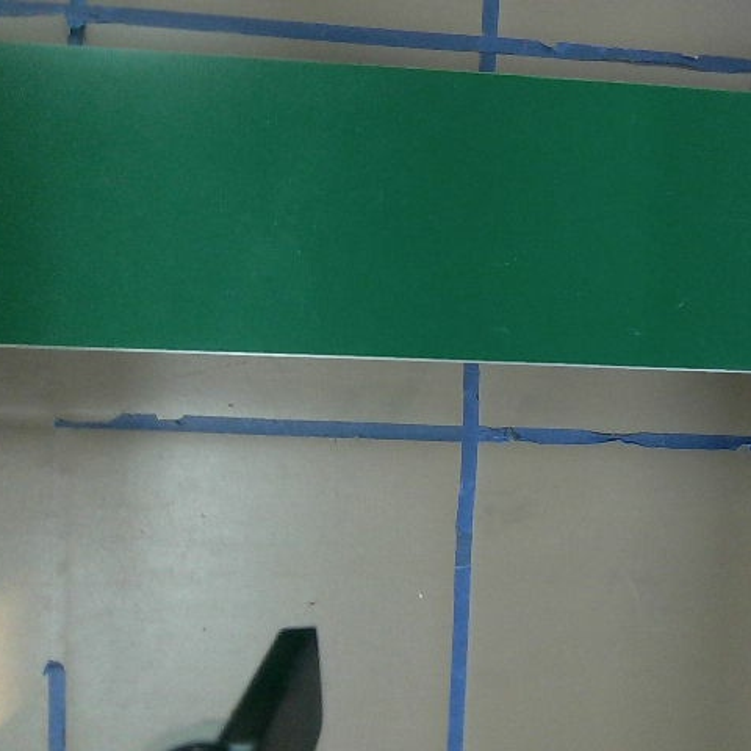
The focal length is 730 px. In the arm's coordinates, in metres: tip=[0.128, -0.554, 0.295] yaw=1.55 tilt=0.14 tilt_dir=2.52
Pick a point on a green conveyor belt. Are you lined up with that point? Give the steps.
Green conveyor belt: at (479, 205)
Going straight down, the gripper lands at: (465, 471)
Offset right in the picture ≈ 0.007 m
Offset up in the picture ≈ 0.148 m
Picture right, in the arm's axes = (cos(yaw), sin(yaw)) = (cos(1.55), sin(1.55)) = (0.021, 1.000)
Picture up, in the arm's axes = (-sin(yaw), cos(yaw)) = (-1.000, 0.021)
Move = offset right · picture right + offset up · picture up = 0.007 · (0.021, 1.000) + 0.148 · (-1.000, 0.021) = (-0.148, 0.010) m
New position = tip + move = (0.128, -0.554) + (-0.148, 0.010) = (-0.020, -0.544) m
Length of the move = √((-0.148)² + 0.010²) = 0.148 m
Lined up (within 0.02 m)? 0.148 ≥ 0.02, so no
